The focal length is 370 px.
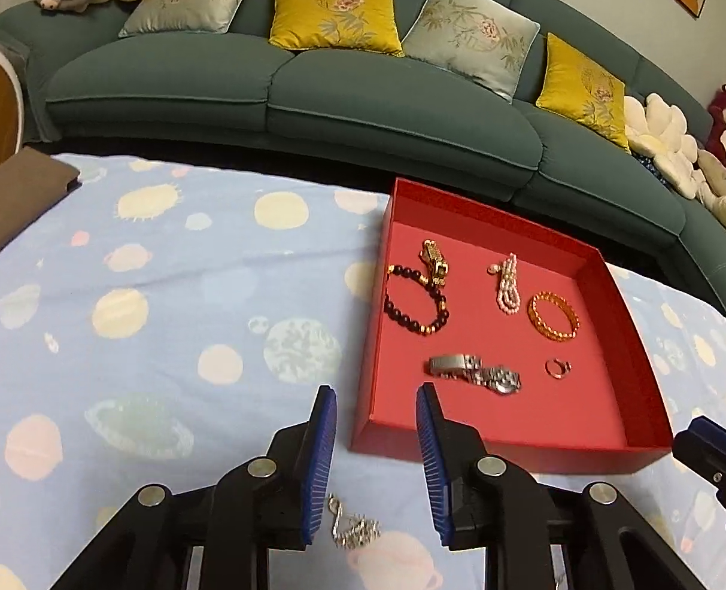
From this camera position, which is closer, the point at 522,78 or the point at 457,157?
the point at 457,157

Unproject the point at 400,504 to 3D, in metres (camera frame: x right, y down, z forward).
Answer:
(0.020, 0.117, 0.184)

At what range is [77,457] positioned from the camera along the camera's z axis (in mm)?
149

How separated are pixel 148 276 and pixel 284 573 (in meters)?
0.223

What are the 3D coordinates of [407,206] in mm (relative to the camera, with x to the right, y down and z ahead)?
(42, -85, 347)

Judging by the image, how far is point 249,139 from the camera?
2.754 feet

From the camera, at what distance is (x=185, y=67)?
701 mm

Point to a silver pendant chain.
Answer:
(351, 526)

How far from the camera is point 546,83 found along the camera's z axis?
1060 millimetres

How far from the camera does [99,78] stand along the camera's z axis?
65.3 cm

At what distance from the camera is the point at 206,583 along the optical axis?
0.043 metres

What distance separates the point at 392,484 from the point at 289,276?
169mm

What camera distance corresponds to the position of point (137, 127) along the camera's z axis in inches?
30.25

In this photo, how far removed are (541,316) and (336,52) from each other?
37.31 inches

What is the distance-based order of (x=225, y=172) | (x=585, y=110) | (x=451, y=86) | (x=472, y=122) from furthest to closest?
1. (x=585, y=110)
2. (x=451, y=86)
3. (x=472, y=122)
4. (x=225, y=172)

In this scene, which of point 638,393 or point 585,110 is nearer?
point 638,393

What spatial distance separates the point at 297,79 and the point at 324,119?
4.96 inches

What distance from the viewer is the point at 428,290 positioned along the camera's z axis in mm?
305
